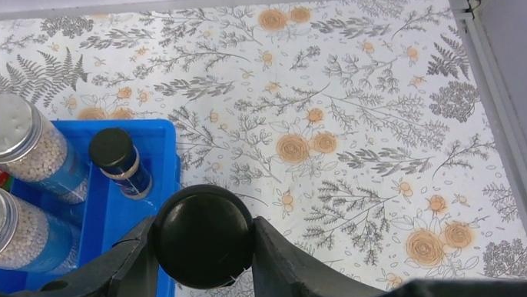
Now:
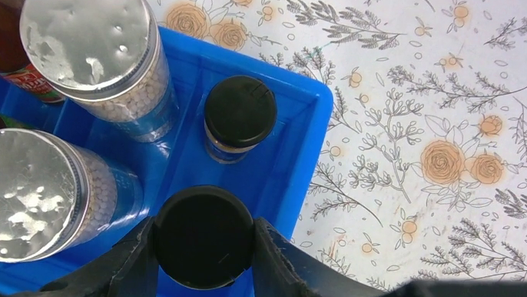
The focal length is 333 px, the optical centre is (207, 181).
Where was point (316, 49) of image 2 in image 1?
[181, 107]
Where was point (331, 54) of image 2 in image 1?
[192, 107]
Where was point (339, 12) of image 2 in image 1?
[189, 81]
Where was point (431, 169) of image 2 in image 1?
[287, 156]
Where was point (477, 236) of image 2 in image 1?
[338, 189]
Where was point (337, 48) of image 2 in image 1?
[195, 102]
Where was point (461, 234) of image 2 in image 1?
[326, 192]
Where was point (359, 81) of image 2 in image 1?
[216, 117]
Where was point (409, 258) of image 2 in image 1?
[296, 221]
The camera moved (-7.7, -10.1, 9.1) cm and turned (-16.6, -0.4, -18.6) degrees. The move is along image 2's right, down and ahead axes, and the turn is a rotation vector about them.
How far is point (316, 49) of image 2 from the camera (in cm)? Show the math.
In image 1: (181, 107)
Lens distortion: small
Corrected for the turn = (181, 107) rotated by (16.6, 0.4, 18.6) degrees = (225, -8)
Parallax in x = 225 - 316 = -91 px
Pixels from centre = 225 - 207 = 18 px
Depth = (focal length * move right - pixels from centre * move ahead) / parallax = (333 * (-7.7) - 18 * 9.1) / (-91) = (-2564.1 - 163.8) / (-91) = -2727.9 / (-91) = 30.0 cm
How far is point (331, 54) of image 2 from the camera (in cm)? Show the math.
In image 1: (192, 107)
Lens distortion: small
Corrected for the turn = (192, 107) rotated by (16.6, 0.4, 18.6) degrees = (237, -3)
Parallax in x = 237 - 331 = -94 px
Pixels from centre = 237 - 207 = 30 px
Depth = (focal length * move right - pixels from centre * move ahead) / parallax = (333 * (-7.7) - 30 * 9.1) / (-94) = (-2564.1 - 273) / (-94) = -2837.1 / (-94) = 30.2 cm
